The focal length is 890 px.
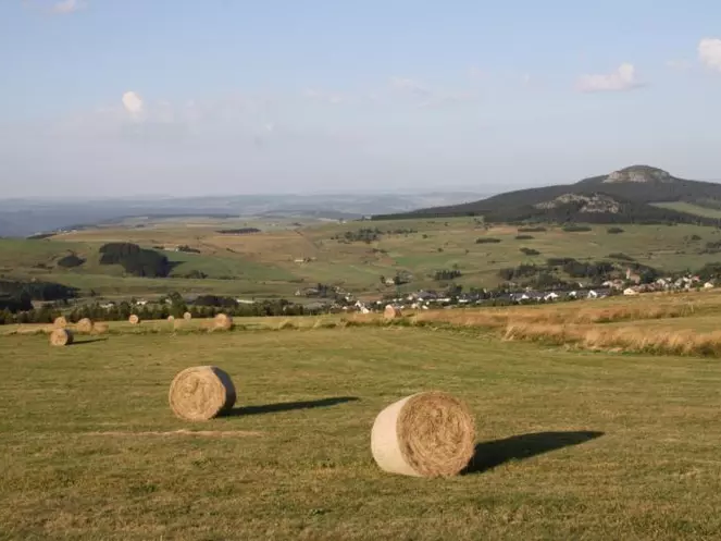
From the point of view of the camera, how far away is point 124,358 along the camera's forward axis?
102 ft

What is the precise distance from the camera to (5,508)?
34.4 ft

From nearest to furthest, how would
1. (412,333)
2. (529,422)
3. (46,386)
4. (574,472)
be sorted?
(574,472), (529,422), (46,386), (412,333)

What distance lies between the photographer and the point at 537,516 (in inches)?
387

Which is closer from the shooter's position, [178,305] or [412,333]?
[412,333]

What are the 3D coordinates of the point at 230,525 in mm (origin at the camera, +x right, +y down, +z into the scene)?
(-1399, 2728, 9589)

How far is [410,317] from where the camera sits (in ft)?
151

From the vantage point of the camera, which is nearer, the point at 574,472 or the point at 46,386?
the point at 574,472

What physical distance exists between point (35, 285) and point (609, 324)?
55.6m

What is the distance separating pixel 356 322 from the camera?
150ft

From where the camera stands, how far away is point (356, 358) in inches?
1192

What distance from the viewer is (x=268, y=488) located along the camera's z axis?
11.4 m

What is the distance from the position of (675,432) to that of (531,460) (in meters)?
3.70

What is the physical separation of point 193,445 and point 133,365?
1480 cm

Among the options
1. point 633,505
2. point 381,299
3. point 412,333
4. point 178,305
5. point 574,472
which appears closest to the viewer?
point 633,505

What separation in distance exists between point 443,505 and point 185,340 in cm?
3083

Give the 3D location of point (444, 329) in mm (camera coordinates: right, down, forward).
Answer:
(3959, 2778, 42272)

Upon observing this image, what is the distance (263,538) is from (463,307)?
50480mm

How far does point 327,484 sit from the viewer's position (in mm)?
11540

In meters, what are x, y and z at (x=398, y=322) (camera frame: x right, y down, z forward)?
(1.92, 2.63, 45.00)

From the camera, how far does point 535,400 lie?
19975 millimetres

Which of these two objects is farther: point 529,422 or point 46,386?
point 46,386

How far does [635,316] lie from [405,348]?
14.1 metres
